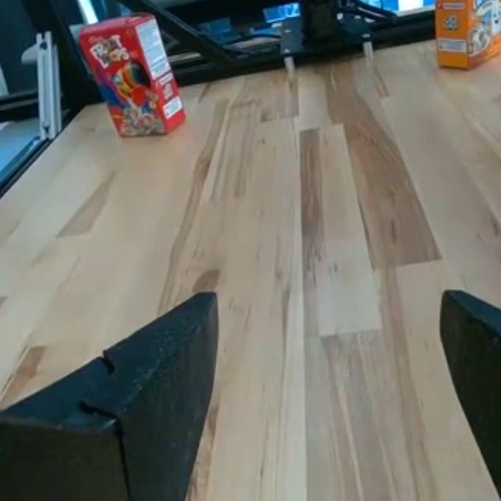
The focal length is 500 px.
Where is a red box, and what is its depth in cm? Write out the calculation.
Position in the image: (123, 49)
Endpoints: (114, 19), (150, 133)
Size in the image = sqrt((150 - 114)**2 + (133 - 19)**2) = 120 px
True size ~ 12.5 cm
Depth = focal length * true size / size in the image = 500 * 12.5 / 120 = 52.1 cm
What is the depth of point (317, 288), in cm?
31.0
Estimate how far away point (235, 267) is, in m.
0.344
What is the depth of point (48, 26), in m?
0.675
